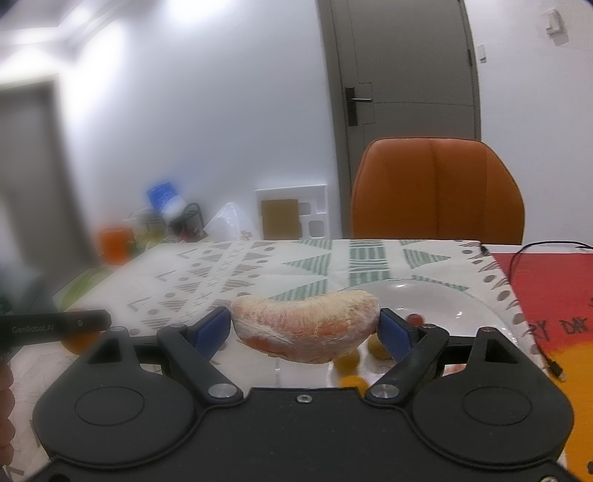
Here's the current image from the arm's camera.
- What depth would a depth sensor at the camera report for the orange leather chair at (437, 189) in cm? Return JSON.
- {"answer_cm": 65.8}
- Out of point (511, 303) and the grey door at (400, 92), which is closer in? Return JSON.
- {"answer": "point (511, 303)"}
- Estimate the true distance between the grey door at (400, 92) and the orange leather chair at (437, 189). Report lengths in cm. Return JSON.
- {"answer_cm": 99.5}
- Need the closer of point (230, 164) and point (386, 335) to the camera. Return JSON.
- {"answer": "point (386, 335)"}
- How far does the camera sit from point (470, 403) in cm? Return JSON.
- {"answer_cm": 4.6}
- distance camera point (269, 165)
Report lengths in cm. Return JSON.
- {"answer_cm": 168.9}
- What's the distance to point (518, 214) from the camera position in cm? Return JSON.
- {"answer_cm": 54.8}
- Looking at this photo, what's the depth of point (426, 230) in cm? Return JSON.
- {"answer_cm": 66.9}
